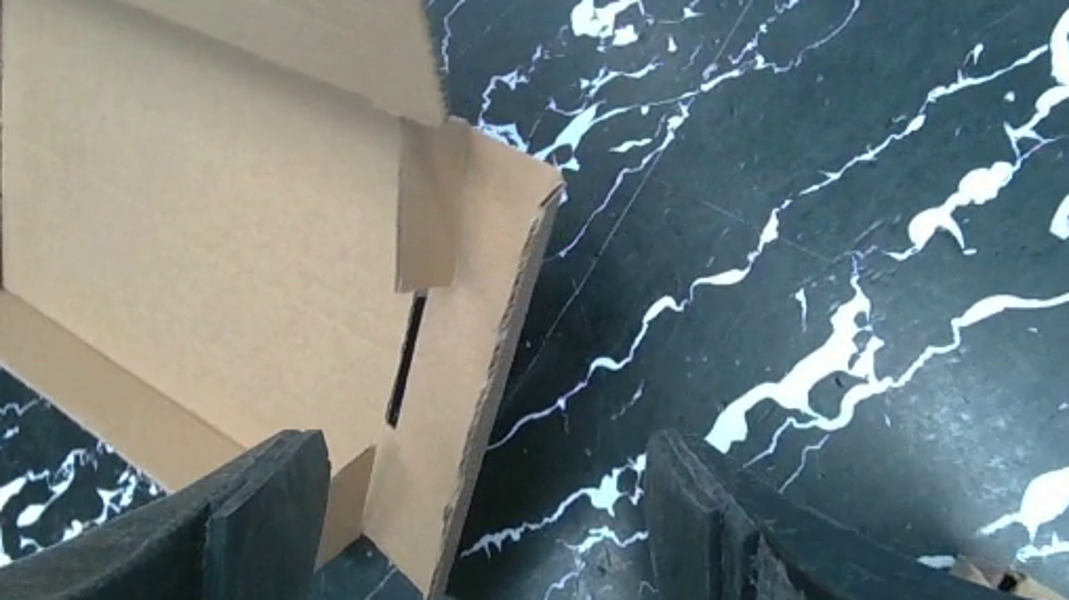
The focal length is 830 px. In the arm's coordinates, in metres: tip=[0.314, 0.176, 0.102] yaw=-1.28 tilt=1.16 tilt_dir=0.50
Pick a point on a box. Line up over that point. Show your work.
Box: pixel (203, 207)
Spot straight below the gripper: (625, 481)
Gap right in the image ~ -0.121 m
Gap up in the image ~ 0.086 m
Image right, in the arm's axes = (cos(yaw), sin(yaw)) = (cos(-1.28), sin(-1.28)) = (0.287, -0.958)
Image up, in the arm's axes = (-sin(yaw), cos(yaw)) = (0.958, 0.287)
Move = gap right * image right + gap up * image up = -0.121 * (0.287, -0.958) + 0.086 * (0.958, 0.287) = (0.048, 0.141) m
Goal = tip + move = (0.314, 0.176) + (0.048, 0.141) = (0.362, 0.317) m
Length of the move = sqrt(0.048**2 + 0.141**2) = 0.149 m
Already lined up (within 0.02 m)? 0.149 >= 0.02, so no
